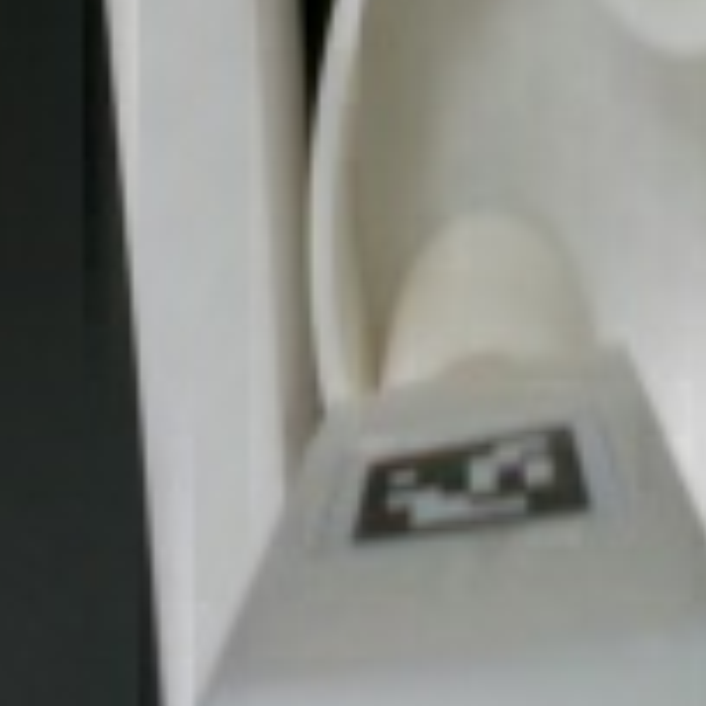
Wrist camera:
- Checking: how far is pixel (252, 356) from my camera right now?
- The camera is 152 mm from pixel (252, 356).
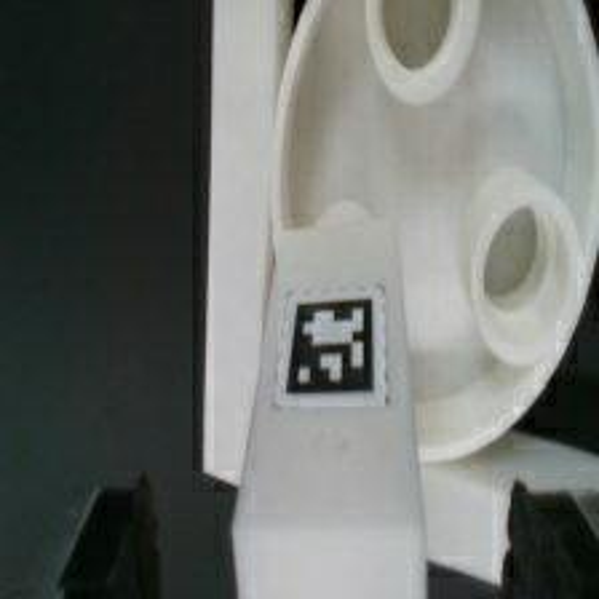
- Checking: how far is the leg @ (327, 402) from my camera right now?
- The camera is 93 mm from the leg @ (327, 402).
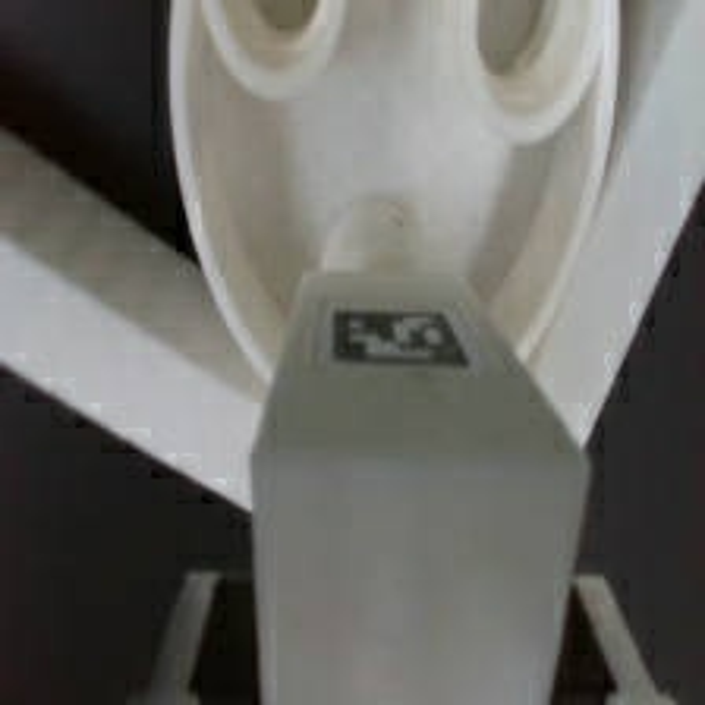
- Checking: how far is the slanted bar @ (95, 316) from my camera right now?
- The camera is 128 mm from the slanted bar @ (95, 316).
